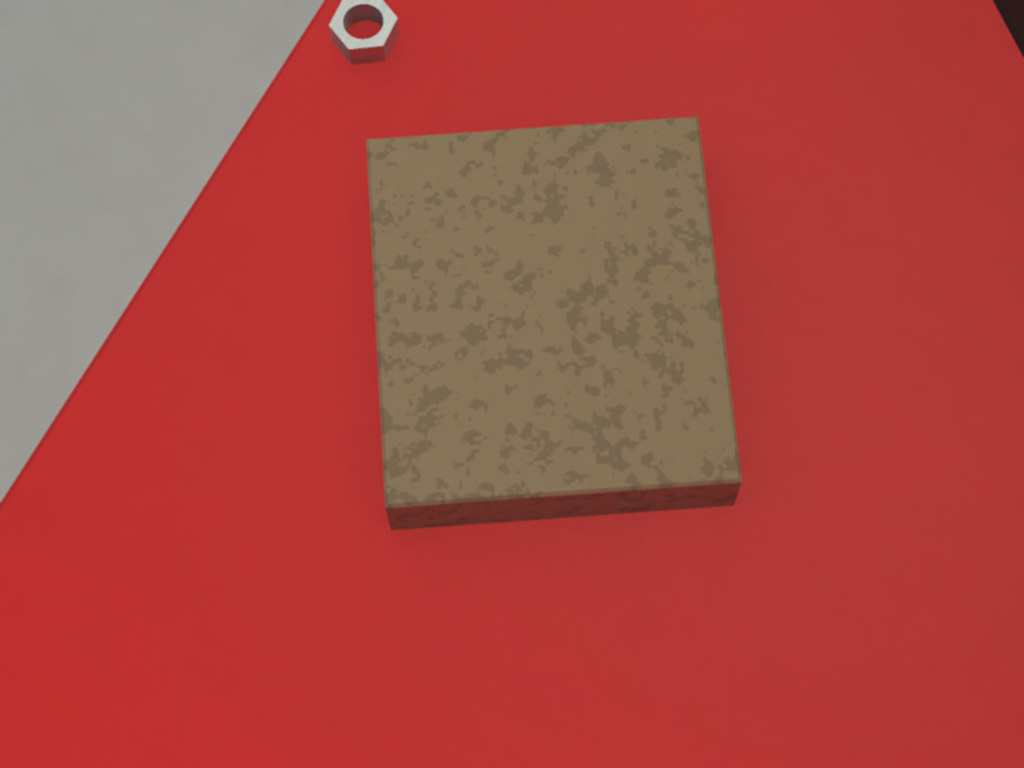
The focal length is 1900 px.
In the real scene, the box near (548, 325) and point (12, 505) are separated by 5.5 in, point to point.
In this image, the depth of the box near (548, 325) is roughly 18.4 in.
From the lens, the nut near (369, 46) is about 20.0 in away.
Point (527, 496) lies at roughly 17.8 in from the camera.
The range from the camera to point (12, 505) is 18.7 in.
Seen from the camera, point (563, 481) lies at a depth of 17.8 in.
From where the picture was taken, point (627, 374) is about 18.2 in away.
